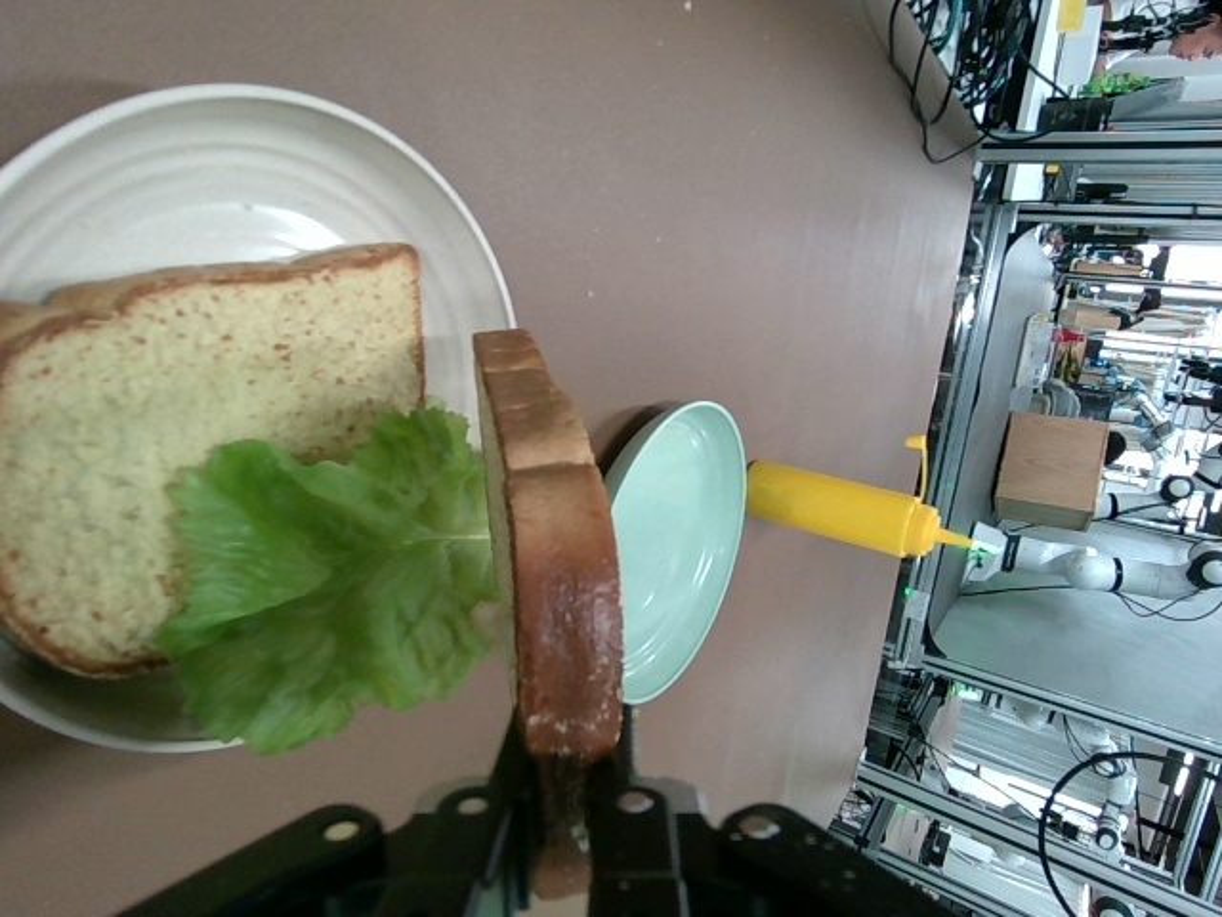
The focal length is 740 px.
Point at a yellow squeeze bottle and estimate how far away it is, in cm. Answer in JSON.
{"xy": [892, 524], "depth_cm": 56.6}
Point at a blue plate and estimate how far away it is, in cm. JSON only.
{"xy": [676, 482], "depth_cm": 50.8}
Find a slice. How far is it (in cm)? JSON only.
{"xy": [134, 373], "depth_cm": 19.3}
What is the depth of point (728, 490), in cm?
55.8
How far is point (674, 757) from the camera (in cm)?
63.2
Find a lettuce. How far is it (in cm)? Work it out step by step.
Pixel: (337, 577)
Endpoints: (303, 465), (349, 717)
Apparent size = sqrt((349 - 303)^2 + (717 - 465)^2) = 256 px
True size ≈ 7.5 cm
Depth = focal length * true size / apparent size = 740 * 7.5 / 256 = 21.7 cm
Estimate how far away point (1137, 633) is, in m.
2.323
